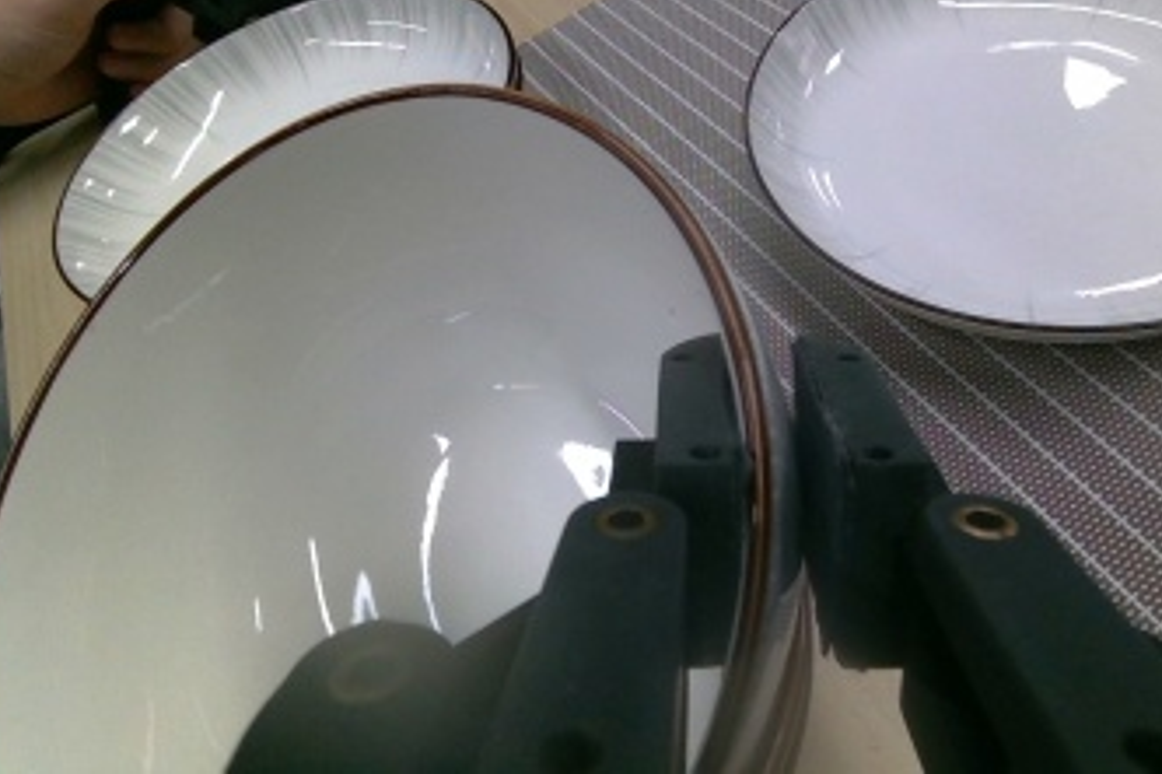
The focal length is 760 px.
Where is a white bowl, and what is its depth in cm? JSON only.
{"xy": [369, 40], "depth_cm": 33.4}
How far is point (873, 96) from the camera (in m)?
0.272
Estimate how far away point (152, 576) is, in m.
0.147
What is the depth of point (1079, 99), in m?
0.256
